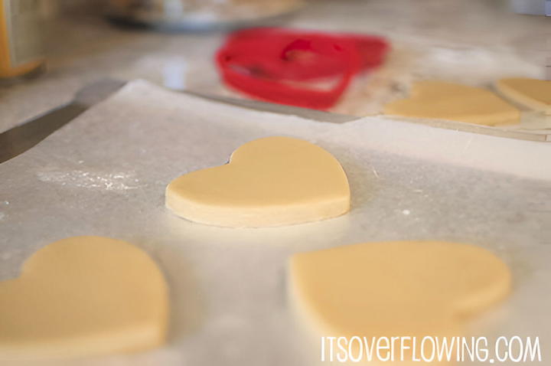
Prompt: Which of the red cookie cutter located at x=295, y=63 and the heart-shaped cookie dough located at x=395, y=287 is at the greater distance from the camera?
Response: the red cookie cutter

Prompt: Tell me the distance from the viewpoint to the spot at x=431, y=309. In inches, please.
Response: 12.3 in

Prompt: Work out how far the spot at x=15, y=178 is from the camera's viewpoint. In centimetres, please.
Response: 39.2 cm

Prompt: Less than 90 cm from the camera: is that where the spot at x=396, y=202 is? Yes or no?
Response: yes

